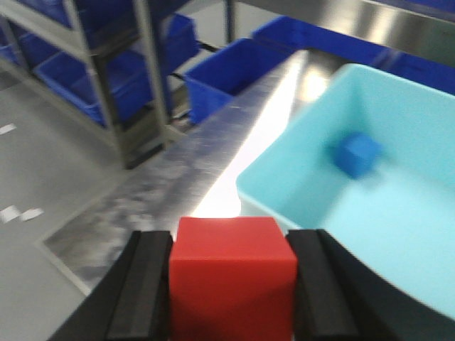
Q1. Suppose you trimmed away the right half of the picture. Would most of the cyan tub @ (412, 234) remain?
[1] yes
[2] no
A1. [2] no

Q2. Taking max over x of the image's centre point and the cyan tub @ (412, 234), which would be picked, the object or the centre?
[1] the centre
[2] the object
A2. [2] the object

